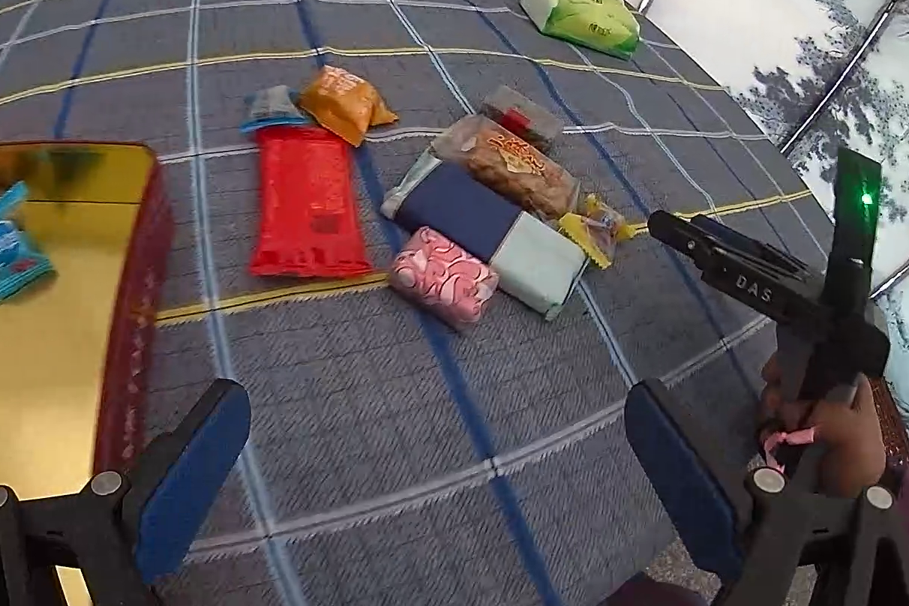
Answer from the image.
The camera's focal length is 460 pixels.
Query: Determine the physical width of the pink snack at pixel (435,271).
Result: I'd say 1.9 inches.
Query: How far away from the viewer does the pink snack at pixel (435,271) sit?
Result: Roughly 8.9 inches.
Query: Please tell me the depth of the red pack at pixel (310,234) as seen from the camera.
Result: Maybe 9.2 inches.
